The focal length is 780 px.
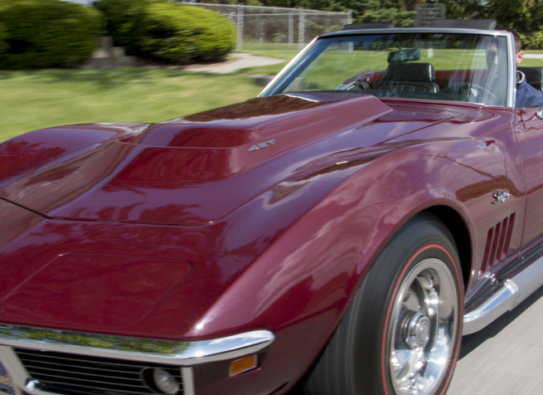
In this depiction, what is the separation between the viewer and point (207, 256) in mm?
2261

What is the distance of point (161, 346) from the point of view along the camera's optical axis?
2.01 meters

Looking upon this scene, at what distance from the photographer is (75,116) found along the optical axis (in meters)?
7.67

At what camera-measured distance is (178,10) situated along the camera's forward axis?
471 inches

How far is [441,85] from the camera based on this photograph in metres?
3.89

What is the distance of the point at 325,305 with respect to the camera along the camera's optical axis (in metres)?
2.19

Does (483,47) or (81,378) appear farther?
(483,47)

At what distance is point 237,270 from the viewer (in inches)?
85.1

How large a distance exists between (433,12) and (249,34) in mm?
9699

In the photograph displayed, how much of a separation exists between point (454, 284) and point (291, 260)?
33.3 inches

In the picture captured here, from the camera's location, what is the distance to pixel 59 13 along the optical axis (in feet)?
34.0

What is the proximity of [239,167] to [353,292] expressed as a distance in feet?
2.50

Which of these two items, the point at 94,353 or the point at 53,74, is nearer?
the point at 94,353

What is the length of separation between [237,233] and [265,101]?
168 centimetres

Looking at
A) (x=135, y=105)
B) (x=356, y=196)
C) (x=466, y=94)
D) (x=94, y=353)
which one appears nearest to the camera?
(x=94, y=353)

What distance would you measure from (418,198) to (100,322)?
3.58 feet

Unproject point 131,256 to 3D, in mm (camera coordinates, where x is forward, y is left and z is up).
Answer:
(2333, 420, -178)

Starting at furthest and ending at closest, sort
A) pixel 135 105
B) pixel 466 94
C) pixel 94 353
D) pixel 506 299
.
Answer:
pixel 135 105
pixel 466 94
pixel 506 299
pixel 94 353

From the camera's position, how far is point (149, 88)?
9.23m

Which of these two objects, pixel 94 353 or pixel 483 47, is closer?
pixel 94 353

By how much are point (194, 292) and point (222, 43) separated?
1064cm

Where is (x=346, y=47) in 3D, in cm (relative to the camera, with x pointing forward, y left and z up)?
(434, -42, 83)

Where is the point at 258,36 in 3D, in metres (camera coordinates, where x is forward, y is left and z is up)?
(21.02, 0.36, 4.29)
